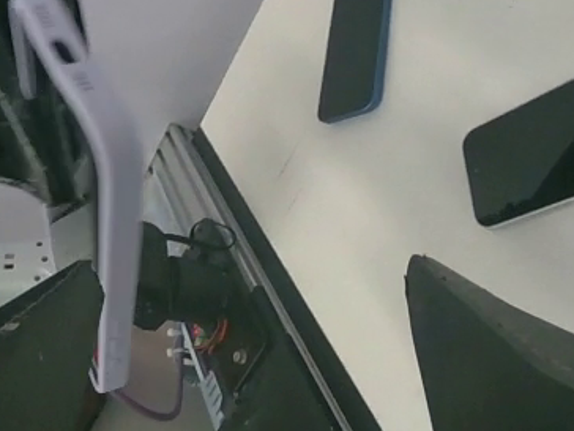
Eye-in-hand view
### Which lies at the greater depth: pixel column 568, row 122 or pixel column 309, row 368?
pixel column 309, row 368

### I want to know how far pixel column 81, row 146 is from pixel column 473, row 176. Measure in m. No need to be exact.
approximately 0.28 meters

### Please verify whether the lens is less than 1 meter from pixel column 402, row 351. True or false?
true

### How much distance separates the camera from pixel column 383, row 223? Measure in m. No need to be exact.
approximately 0.47 meters

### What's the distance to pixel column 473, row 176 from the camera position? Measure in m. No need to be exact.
approximately 0.40 meters

